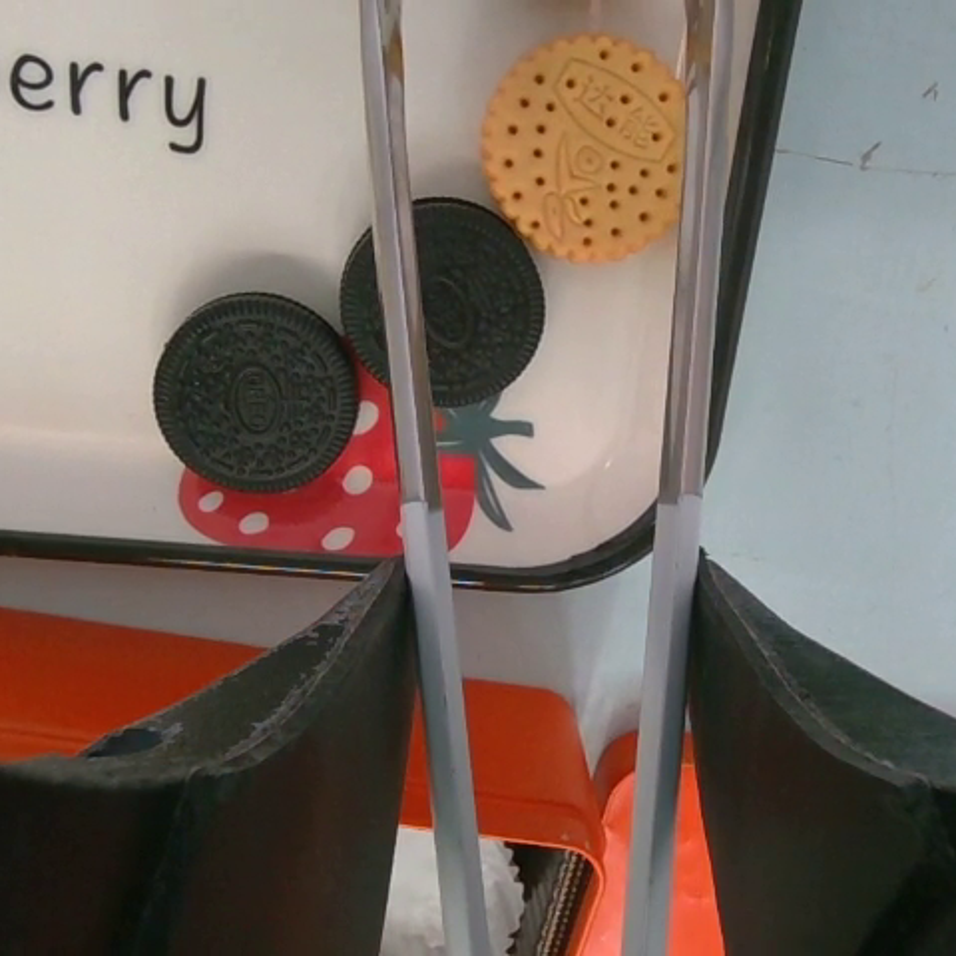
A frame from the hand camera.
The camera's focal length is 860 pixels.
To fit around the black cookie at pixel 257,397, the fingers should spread 4.5 cm.
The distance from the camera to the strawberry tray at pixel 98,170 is 18.7 cm.
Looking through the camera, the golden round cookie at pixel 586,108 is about 18.6 cm away.
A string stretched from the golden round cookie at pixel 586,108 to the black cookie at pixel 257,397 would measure 9.8 cm.
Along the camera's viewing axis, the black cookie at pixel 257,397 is 19.6 cm out.
